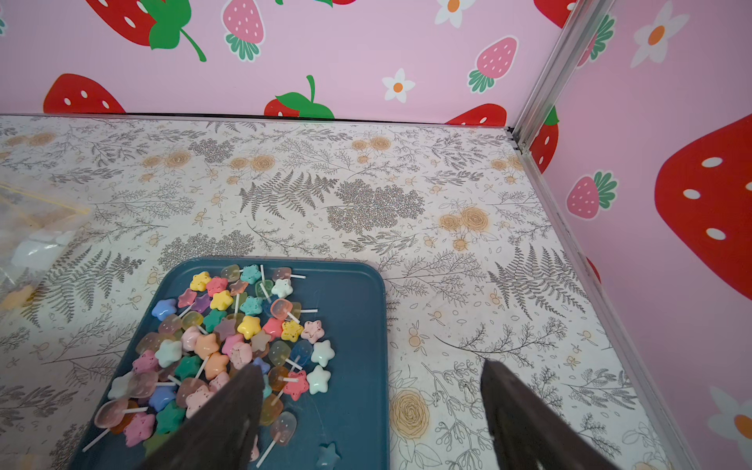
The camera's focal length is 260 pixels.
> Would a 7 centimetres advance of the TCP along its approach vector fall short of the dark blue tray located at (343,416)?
yes
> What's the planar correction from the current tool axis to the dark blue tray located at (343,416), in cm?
left 2.9 centimetres, down 17.9 centimetres
